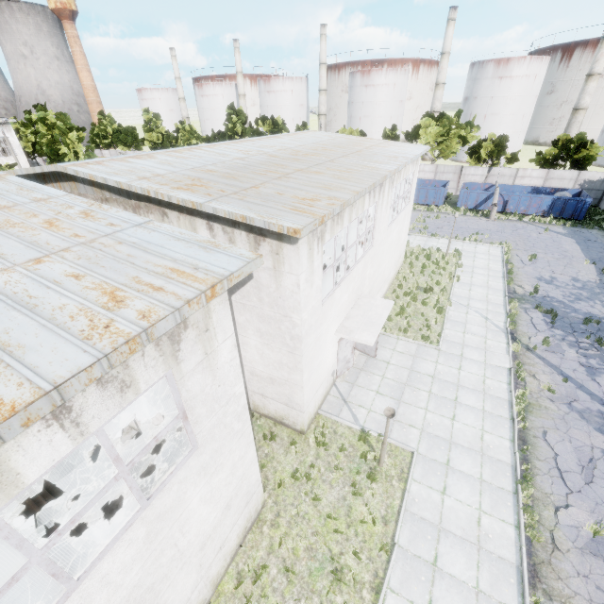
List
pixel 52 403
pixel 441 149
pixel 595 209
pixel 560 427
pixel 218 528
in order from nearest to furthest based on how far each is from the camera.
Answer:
pixel 52 403, pixel 218 528, pixel 560 427, pixel 595 209, pixel 441 149

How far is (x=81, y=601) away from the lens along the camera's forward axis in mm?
4086

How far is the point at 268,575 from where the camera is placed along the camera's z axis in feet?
25.9

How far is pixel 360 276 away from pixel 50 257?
10436 mm

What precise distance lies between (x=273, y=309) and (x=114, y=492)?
25.7 ft

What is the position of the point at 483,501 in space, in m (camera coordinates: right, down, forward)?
(5.56, 6.10, 9.23)

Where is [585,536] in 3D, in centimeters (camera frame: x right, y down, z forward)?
(792, 655, 843)

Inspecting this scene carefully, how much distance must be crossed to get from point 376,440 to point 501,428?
188 inches

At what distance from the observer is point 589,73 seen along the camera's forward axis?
5006cm

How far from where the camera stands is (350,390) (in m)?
13.0

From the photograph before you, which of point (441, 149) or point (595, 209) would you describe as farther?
point (441, 149)

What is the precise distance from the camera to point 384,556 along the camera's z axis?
26.8 ft

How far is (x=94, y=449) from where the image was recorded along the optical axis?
35.7ft

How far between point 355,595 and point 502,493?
215 inches

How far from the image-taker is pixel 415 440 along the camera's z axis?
36.1ft

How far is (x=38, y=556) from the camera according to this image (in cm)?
347

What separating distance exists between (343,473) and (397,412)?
3.36 m

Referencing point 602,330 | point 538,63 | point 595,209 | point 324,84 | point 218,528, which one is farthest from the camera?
point 324,84

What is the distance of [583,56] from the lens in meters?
73.8

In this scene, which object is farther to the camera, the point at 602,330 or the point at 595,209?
the point at 595,209

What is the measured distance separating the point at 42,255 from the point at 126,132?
272 feet

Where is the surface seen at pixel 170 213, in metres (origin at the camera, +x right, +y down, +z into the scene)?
(-3.86, -2.58, 8.84)

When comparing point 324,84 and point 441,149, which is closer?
point 441,149
